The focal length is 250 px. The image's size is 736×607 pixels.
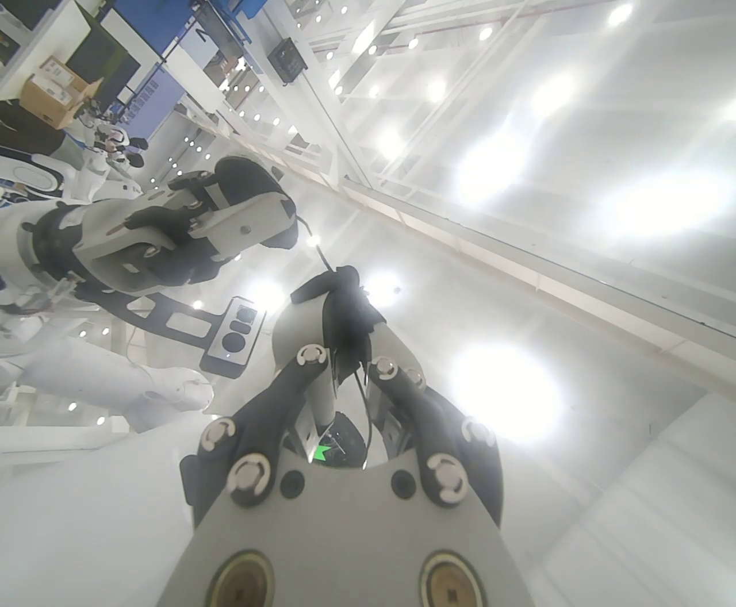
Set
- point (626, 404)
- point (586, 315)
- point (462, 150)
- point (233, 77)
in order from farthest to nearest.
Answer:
point (233, 77) > point (462, 150) > point (586, 315) > point (626, 404)

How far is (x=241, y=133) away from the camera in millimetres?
5990

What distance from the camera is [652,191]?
2.577 m

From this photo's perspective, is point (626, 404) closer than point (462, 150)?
Yes

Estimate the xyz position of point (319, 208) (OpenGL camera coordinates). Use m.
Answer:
(-0.814, 2.180, -6.029)

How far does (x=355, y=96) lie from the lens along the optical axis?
222.83 inches

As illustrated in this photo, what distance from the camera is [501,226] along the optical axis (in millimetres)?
3490

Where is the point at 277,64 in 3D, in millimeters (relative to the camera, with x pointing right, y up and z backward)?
(-1328, 4120, -4456)

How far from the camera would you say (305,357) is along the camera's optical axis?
0.092m

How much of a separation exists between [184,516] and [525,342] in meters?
3.785

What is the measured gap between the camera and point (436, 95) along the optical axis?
445.1 centimetres

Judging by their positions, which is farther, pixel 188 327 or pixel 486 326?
pixel 486 326

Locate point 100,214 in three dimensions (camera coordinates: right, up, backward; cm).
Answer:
(-14.7, 5.1, -14.9)

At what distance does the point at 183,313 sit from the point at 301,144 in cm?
701.4

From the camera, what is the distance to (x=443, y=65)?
4.491 m

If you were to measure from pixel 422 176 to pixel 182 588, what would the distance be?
16.794ft

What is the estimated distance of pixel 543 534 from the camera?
2.500m

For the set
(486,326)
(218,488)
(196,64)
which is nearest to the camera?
(218,488)

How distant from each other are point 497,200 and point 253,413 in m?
4.292

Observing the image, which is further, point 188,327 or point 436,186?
point 436,186

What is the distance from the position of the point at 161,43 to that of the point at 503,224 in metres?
5.928

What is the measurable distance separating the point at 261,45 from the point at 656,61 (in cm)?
529.4

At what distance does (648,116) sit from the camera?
2.666 metres
